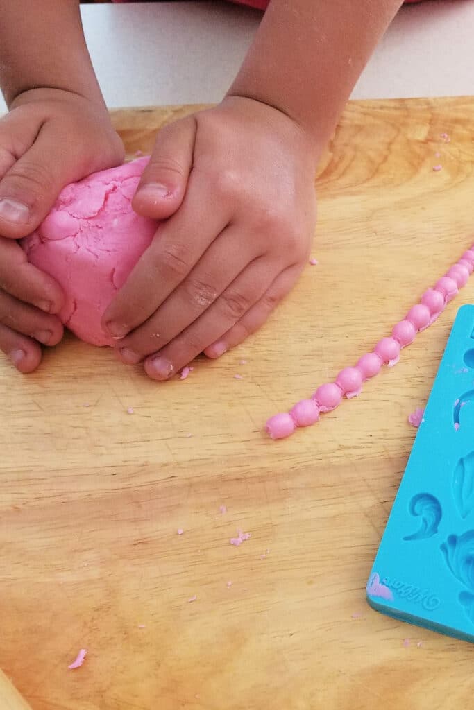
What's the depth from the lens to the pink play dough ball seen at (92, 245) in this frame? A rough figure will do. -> Estimated at 42 centimeters.
